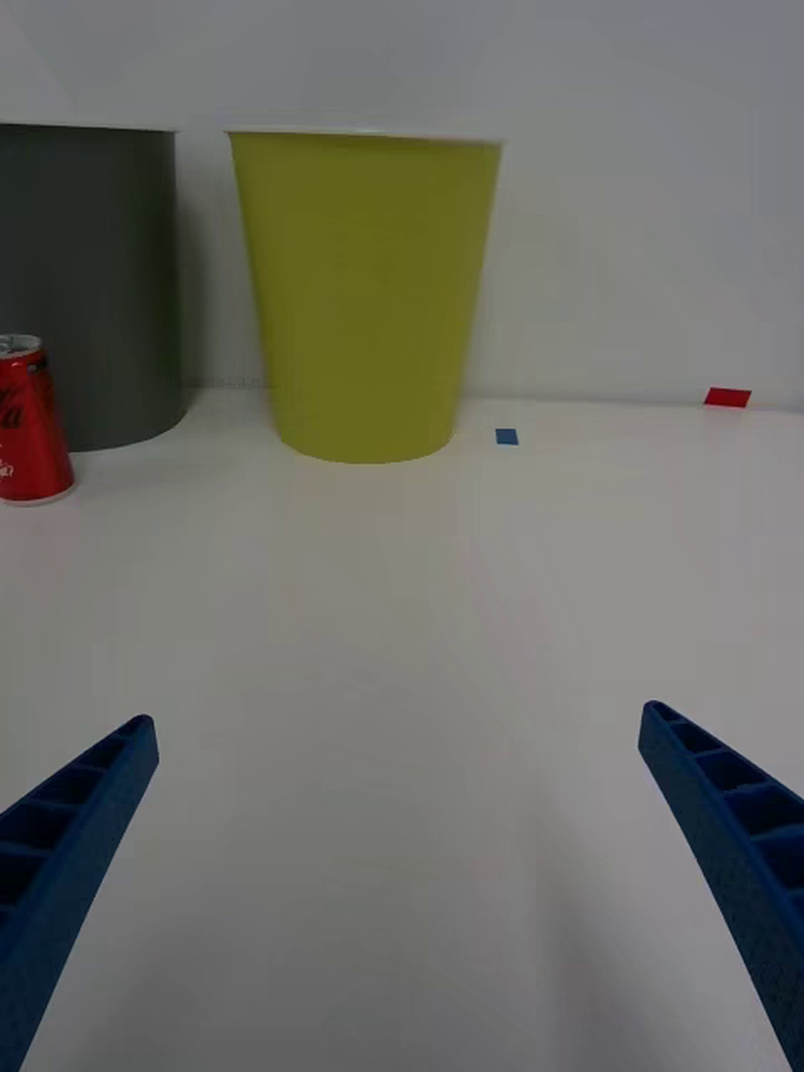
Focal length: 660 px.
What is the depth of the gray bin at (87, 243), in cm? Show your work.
Actual span ≈ 22.7 cm
Edges: (83, 128), (95, 448)
Span in the image = sqrt((95 - 83)^2 + (448 - 128)^2) = 320 px
Depth = focal length * actual span / span in the image = 660 * 22.7 / 320 = 46.8 cm
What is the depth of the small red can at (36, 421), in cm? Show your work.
Actual span ≈ 11.2 cm
Edges: (36, 337), (36, 503)
Span in the image = 503 - 337 = 166 px
Depth = focal length * actual span / span in the image = 660 * 11.2 / 166 = 44.5 cm
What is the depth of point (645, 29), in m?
0.52
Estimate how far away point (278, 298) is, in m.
0.48
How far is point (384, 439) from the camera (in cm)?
52.9
